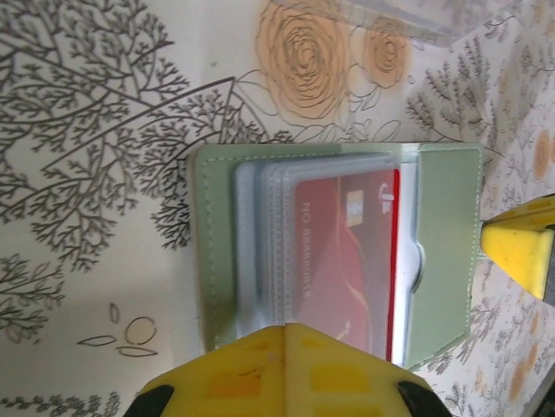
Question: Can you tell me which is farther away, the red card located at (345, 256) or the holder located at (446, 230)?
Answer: The holder.

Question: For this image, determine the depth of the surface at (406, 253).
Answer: Roughly 13.3 cm.

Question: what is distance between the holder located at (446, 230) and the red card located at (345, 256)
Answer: Roughly 7.0 cm.

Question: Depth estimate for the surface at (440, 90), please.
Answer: Roughly 16.5 cm.

